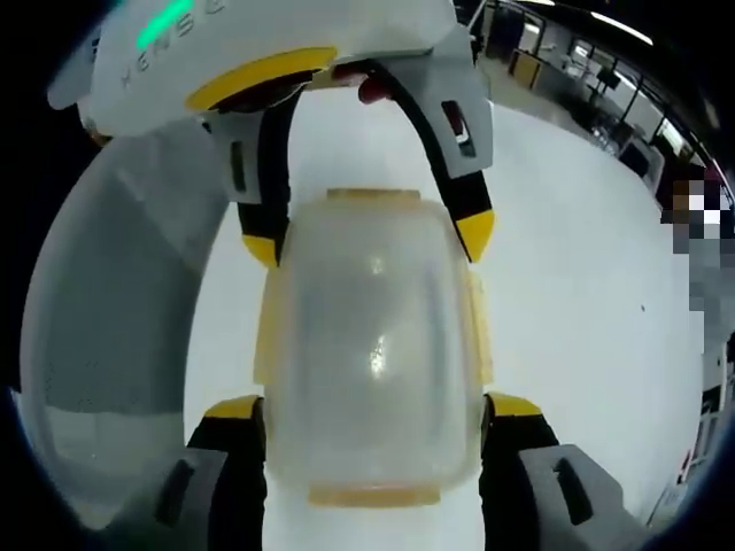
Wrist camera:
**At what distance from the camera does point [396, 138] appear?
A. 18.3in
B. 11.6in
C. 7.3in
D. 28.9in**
B

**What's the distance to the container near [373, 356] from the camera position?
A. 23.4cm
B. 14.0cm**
B

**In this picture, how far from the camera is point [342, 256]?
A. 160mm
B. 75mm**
A

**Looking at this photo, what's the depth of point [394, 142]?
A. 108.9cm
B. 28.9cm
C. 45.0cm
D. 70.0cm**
B

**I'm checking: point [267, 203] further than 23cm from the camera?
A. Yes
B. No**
B

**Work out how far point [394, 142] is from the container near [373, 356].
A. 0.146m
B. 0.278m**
B

